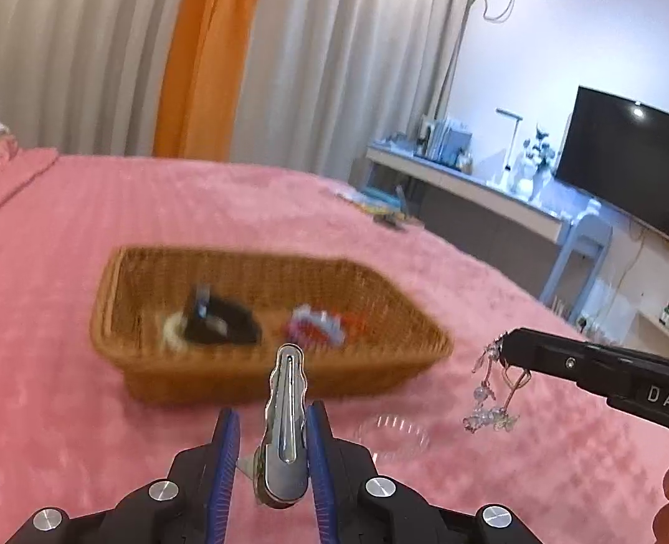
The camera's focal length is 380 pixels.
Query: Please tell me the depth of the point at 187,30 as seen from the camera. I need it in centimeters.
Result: 158.2 cm.
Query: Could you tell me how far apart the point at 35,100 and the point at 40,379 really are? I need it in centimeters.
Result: 193.9 cm.
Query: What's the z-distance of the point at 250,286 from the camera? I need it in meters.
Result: 0.395 m.
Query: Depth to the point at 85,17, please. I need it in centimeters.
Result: 129.7 cm.
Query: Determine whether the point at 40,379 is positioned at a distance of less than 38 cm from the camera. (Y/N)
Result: Y.
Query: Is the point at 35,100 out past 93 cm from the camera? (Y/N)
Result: Y.
